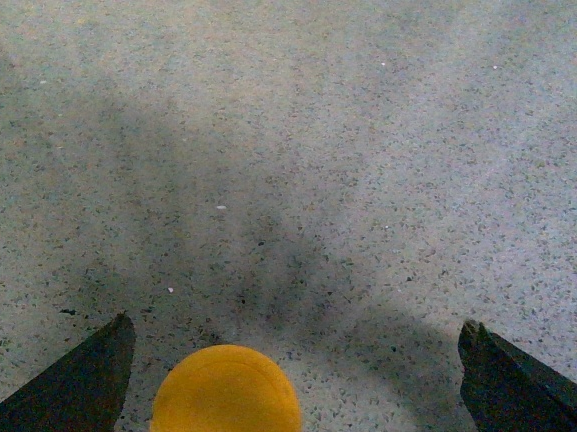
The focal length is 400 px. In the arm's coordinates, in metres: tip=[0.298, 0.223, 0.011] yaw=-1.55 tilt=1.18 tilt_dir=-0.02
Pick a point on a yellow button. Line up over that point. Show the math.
Yellow button: at (225, 412)
Spot straight below the gripper: (255, 411)
Error right in the image ≈ -0.015 m
Error up in the image ≈ -0.020 m
Image right, in the arm's axes = (cos(yaw), sin(yaw)) = (cos(-1.55), sin(-1.55)) = (0.021, -1.000)
Image up, in the arm's axes = (-sin(yaw), cos(yaw)) = (1.000, 0.021)
Move = error right × image right + error up × image up = -0.015 × (0.021, -1.000) + (-0.020) × (1.000, 0.021) = (-0.020, 0.015) m
Goal = tip + move = (0.298, 0.223) + (-0.020, 0.015) = (0.278, 0.238) m
Length of the move = √((-0.020)² + 0.015²) = 0.025 m
Lined up before moving (within 0.02 m)? 0.025 ≥ 0.02, so no
